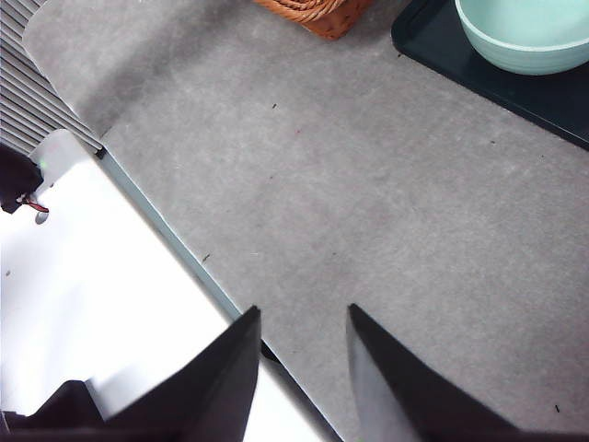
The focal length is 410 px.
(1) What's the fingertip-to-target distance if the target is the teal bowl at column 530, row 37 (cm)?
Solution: 32
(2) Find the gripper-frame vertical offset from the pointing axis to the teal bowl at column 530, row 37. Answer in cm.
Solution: up: 9
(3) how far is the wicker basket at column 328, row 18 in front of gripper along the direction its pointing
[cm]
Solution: 30
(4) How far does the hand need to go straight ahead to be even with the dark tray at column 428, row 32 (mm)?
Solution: 292
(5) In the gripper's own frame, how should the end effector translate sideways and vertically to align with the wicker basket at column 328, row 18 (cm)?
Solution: right: 2; up: 10
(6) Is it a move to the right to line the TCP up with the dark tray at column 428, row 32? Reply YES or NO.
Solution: YES.
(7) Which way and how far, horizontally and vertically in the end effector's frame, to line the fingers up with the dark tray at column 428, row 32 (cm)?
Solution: right: 11; up: 9
